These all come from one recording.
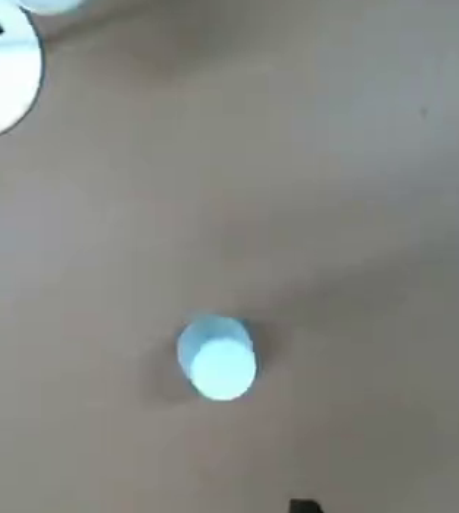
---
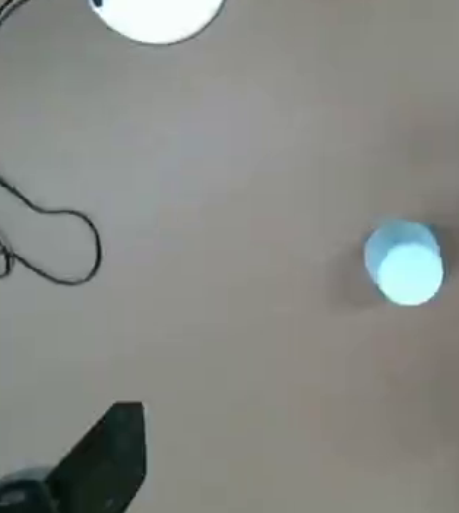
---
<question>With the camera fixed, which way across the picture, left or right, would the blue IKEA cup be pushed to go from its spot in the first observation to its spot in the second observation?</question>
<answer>right</answer>
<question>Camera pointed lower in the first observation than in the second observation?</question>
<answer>no</answer>
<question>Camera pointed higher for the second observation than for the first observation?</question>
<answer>no</answer>
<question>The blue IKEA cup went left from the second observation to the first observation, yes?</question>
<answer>yes</answer>
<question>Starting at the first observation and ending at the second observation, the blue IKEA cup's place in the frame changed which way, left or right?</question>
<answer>right</answer>
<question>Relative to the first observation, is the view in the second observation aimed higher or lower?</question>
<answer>lower</answer>
